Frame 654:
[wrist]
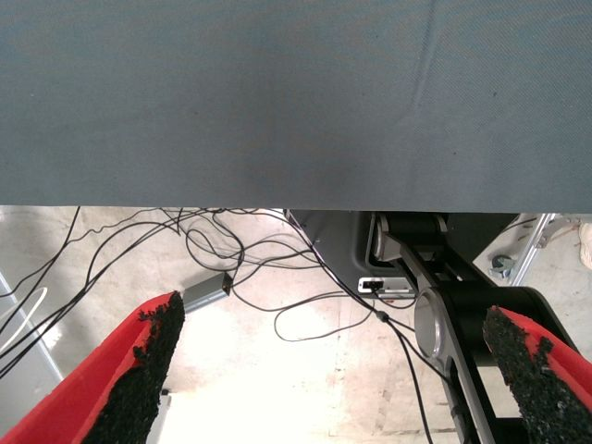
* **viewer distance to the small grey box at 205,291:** 1385 mm
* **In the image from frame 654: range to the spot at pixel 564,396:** 70 mm
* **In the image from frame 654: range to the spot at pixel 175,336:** 92 mm
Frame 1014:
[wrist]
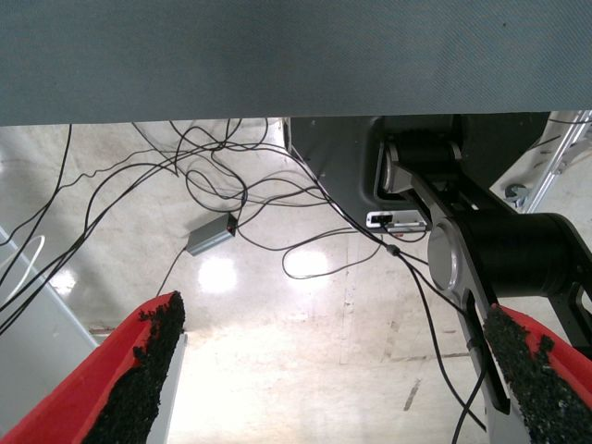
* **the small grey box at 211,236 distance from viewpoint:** 1355 mm
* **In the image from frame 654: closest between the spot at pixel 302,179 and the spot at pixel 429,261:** the spot at pixel 302,179
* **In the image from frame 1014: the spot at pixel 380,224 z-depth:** 1014 mm
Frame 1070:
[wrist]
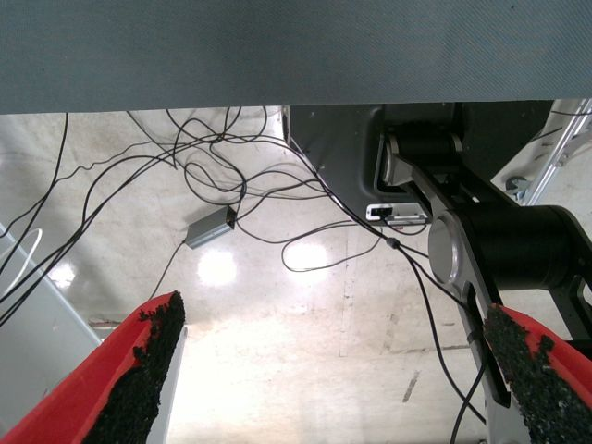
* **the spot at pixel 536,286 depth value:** 491 mm
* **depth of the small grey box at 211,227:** 1351 mm
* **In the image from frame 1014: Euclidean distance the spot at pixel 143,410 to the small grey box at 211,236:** 1315 mm
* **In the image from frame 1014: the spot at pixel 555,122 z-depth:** 1128 mm
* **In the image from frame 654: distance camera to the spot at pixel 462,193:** 240 mm
